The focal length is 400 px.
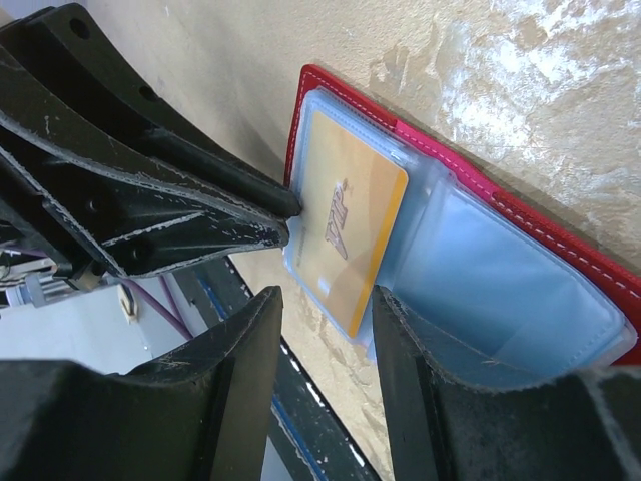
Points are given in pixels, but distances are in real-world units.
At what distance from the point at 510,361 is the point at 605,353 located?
0.03 meters

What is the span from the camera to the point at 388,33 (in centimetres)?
13.2

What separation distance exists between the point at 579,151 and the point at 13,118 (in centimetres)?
16.6

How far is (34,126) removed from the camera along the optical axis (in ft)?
0.42

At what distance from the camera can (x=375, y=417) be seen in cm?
20.2

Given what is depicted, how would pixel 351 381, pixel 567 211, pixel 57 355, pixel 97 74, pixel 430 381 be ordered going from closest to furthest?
1. pixel 430 381
2. pixel 567 211
3. pixel 97 74
4. pixel 351 381
5. pixel 57 355

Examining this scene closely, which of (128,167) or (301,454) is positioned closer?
(128,167)

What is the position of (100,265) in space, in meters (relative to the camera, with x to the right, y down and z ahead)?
(-0.105, 0.008, 0.180)

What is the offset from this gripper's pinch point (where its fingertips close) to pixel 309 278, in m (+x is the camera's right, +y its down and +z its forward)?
(-0.008, -0.003, 0.043)

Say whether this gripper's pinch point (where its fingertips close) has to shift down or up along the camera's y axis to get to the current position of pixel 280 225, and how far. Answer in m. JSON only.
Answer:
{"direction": "up", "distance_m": 0.027}

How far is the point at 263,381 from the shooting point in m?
0.11

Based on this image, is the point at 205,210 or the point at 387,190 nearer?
the point at 387,190

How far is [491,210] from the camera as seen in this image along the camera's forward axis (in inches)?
4.30

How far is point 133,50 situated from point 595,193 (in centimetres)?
41.4

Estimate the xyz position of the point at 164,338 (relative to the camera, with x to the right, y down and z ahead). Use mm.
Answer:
(-256, 143, 613)

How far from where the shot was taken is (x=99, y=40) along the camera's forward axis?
6.21 inches

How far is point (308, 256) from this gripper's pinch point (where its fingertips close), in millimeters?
41

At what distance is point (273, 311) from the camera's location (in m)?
0.13

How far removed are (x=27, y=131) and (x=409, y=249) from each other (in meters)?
0.13

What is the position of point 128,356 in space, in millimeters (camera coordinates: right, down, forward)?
(-1276, 700, 2496)

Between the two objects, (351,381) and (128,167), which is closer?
(128,167)

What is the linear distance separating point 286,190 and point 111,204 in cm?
7.5

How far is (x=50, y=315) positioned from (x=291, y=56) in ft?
9.96

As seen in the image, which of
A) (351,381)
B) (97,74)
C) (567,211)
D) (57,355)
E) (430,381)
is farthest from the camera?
(57,355)

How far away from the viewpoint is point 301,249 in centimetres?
19.1

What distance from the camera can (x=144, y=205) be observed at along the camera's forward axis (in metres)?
0.17

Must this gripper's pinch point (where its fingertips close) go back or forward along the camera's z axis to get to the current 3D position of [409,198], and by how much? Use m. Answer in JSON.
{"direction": "back", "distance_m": 0.021}
